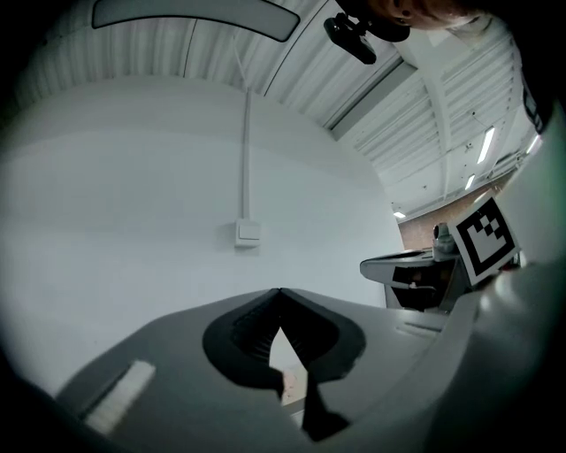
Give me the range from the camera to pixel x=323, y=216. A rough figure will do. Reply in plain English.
Seen from the camera, pixel x=323, y=216 lies at a depth of 70 cm.
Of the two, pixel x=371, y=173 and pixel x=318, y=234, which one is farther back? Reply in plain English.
Of pixel x=371, y=173 and pixel x=318, y=234, the camera is farther from pixel x=371, y=173.
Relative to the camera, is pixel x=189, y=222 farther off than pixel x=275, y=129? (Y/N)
N
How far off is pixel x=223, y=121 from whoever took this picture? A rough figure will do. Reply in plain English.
The estimated depth of pixel x=223, y=121 from the camera is 58 cm.
